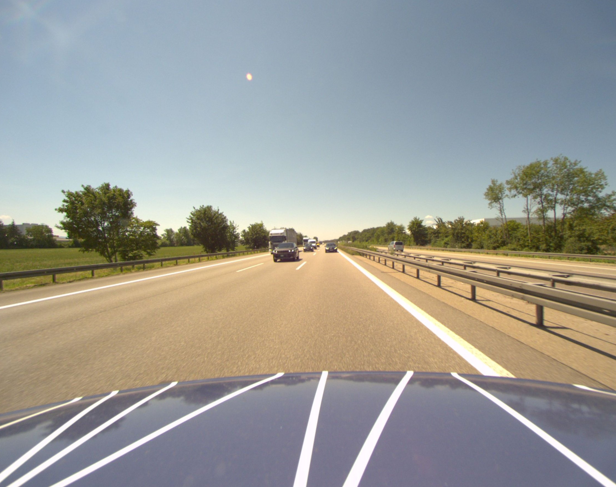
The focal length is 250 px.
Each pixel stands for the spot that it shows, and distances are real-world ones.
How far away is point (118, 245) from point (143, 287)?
2032 centimetres

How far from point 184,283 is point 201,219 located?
31257 mm

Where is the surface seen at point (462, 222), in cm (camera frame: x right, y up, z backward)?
(2952, 397, -4572)

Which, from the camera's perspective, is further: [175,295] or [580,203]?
[580,203]

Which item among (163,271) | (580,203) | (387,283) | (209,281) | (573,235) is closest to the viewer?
(387,283)

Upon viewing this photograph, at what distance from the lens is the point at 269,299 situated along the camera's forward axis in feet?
25.1

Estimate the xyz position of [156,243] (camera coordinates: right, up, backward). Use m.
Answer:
(-15.52, 0.02, -27.17)

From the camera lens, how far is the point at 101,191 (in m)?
22.3

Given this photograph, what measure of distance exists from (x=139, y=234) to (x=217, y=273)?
16000 millimetres

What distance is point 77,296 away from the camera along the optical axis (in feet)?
33.3

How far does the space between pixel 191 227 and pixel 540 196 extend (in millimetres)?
46264

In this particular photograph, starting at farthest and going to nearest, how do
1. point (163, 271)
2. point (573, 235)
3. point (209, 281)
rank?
point (573, 235) → point (163, 271) → point (209, 281)

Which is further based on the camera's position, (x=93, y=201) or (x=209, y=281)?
(x=93, y=201)

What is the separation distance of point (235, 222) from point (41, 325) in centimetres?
4350

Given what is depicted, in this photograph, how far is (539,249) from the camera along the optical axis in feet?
98.5

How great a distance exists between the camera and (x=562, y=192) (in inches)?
1077

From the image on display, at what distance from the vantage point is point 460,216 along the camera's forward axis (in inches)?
1845

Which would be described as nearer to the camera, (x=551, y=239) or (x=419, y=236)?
(x=551, y=239)

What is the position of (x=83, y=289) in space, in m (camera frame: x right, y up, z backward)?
(-9.59, -1.98, -11.56)

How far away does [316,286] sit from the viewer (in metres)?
9.43

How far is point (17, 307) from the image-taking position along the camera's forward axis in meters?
8.28

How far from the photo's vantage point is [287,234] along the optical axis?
42.1 meters

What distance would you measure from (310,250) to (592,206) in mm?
36140
